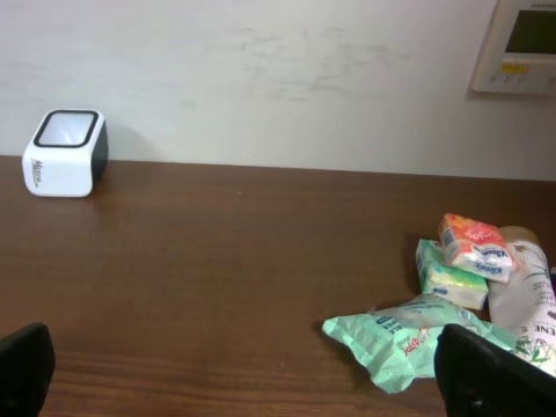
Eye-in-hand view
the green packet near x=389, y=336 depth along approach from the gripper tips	13.3 cm
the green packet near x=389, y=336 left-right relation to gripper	right
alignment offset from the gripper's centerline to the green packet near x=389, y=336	right: 10.7 cm, down: 12.3 cm
